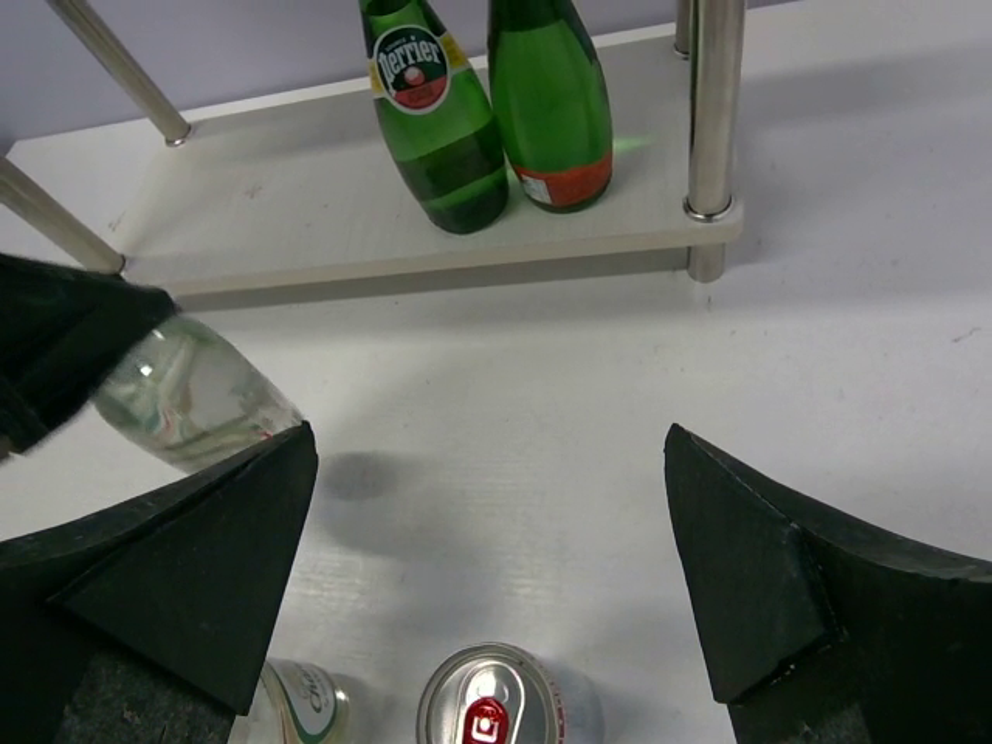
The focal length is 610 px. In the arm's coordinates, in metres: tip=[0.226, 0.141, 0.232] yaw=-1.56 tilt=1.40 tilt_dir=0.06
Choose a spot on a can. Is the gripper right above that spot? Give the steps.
Can: pixel (490, 696)
Where the gripper would land: (610, 599)
Gap right in the image: about -0.028 m
Gap up in the image: about -0.053 m
Image right, in the arm's axes = (cos(yaw), sin(yaw)) = (cos(-1.56), sin(-1.56)) = (0.011, -1.000)
Image up, in the arm's axes = (-sin(yaw), cos(yaw)) = (1.000, 0.011)
Move = gap right * image right + gap up * image up = -0.028 * (0.011, -1.000) + (-0.053) * (1.000, 0.011) = (-0.053, 0.027) m
Target = tip + move = (0.226, 0.141) + (-0.053, 0.027) = (0.173, 0.168) m
Length of the move = sqrt((-0.053)^2 + 0.027^2) = 0.059 m
Lined up (within 0.02 m)? 0.059 >= 0.02, so no
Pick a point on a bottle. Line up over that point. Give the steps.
Bottle: pixel (431, 104)
Where the gripper would land: (610, 599)
Gap right in the image: about -0.058 m
Gap up in the image: about 0.230 m
Image right, in the arm's axes = (cos(yaw), sin(yaw)) = (cos(-1.56), sin(-1.56)) = (0.011, -1.000)
Image up, in the arm's axes = (-sin(yaw), cos(yaw)) = (1.000, 0.011)
Move = gap right * image right + gap up * image up = -0.058 * (0.011, -1.000) + 0.230 * (1.000, 0.011) = (0.229, 0.061) m
Target = tip + move = (0.226, 0.141) + (0.229, 0.061) = (0.455, 0.202) m
Length of the move = sqrt(0.229^2 + 0.061^2) = 0.237 m
Lined up already (within 0.02 m)? 0.237 >= 0.02, so no
